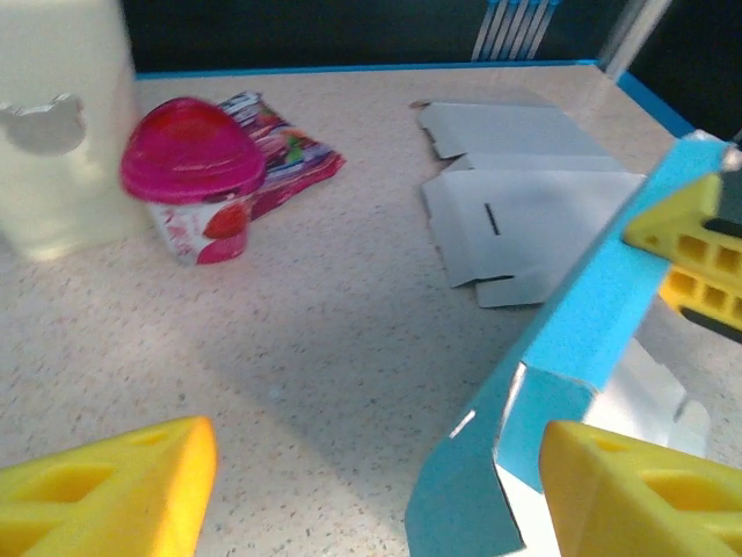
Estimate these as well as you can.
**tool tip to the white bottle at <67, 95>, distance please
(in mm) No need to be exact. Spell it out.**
three hundred one millimetres

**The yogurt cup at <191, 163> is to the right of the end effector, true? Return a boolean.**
false

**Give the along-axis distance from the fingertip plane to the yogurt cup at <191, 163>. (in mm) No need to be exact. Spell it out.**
two hundred thirty-one millimetres

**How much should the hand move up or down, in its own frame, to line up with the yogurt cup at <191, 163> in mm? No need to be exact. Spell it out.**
five millimetres up

